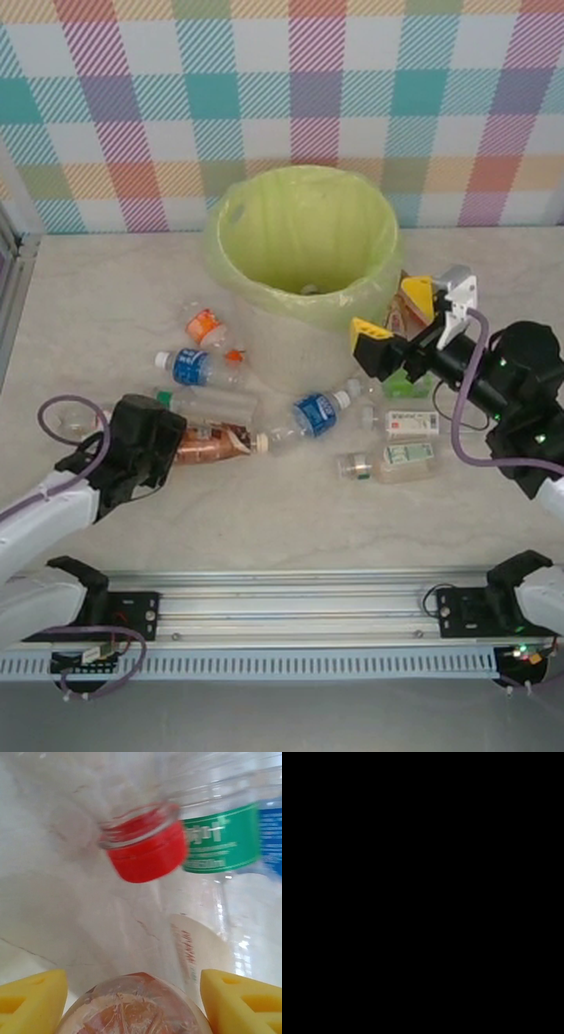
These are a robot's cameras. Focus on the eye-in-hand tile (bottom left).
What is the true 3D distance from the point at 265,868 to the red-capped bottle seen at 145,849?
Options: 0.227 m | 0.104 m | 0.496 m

0.104 m

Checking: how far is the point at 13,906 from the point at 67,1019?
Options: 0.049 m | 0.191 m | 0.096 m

0.049 m

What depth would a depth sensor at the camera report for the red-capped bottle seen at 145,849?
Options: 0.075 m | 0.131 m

0.075 m

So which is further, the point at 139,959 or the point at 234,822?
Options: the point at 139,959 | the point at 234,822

the point at 139,959

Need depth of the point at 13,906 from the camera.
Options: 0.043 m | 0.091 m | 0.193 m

0.091 m

